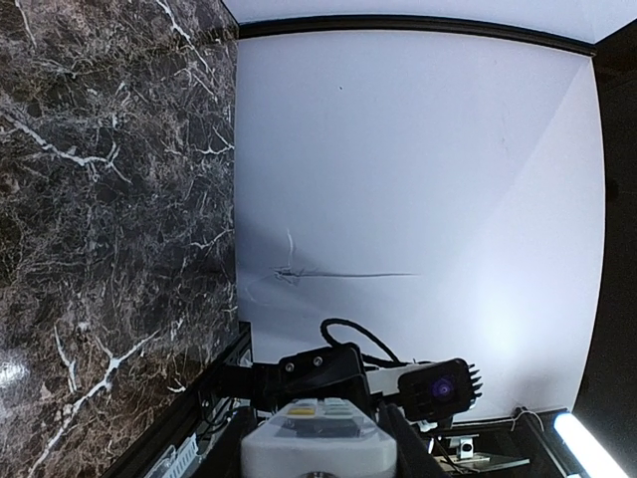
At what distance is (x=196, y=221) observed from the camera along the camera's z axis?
535 mm

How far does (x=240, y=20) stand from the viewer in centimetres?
69.4

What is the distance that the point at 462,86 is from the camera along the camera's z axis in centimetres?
69.3

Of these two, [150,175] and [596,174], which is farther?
[596,174]

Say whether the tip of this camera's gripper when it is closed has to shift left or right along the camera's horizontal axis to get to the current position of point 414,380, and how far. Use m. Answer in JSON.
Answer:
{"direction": "right", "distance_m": 0.072}

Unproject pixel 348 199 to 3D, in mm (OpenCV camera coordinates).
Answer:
(86, -90, 753)

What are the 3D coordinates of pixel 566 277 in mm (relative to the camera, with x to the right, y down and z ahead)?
(652, 94, 696)

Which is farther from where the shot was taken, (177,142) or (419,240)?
(419,240)

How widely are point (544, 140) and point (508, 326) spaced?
18.32 inches

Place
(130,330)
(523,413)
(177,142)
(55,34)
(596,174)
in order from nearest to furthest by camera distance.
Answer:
(55,34), (130,330), (177,142), (596,174), (523,413)

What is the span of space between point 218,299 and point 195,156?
267 mm

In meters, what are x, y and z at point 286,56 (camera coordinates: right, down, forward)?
(-0.058, -0.443, 0.741)

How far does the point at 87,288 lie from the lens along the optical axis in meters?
0.286

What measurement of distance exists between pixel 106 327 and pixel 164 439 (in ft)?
0.683

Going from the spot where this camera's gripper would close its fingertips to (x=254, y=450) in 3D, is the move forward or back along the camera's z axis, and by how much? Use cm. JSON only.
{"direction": "back", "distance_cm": 2.6}

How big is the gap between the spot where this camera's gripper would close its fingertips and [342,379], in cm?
13.1

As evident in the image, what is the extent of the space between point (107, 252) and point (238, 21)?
661mm

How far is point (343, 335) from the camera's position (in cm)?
74.8

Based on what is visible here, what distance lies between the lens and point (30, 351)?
0.679ft

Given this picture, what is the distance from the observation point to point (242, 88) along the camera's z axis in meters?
0.760

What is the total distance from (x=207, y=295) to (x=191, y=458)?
28.8 centimetres

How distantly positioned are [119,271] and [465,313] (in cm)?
71.7

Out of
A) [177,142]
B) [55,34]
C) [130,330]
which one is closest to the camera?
[55,34]

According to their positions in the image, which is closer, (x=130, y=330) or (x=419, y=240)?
(x=130, y=330)

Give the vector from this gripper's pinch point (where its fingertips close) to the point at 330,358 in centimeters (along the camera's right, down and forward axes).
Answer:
(1.2, 2.8, 13.5)

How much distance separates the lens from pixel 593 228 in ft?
2.210

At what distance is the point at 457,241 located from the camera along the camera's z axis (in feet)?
2.393
